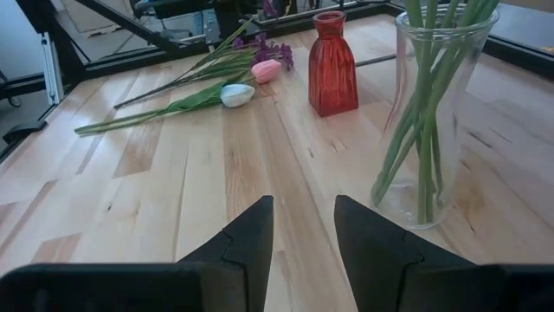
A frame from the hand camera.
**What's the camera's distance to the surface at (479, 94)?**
About 33.8 cm.

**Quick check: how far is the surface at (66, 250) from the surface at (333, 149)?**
Straight line: 26.9 cm.

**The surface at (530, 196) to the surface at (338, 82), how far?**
Straight line: 20.8 cm.

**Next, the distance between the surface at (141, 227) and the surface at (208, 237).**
Around 6.9 cm, point to point.

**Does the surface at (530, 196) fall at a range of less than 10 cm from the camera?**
no

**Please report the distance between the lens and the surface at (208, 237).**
23.5 cm.

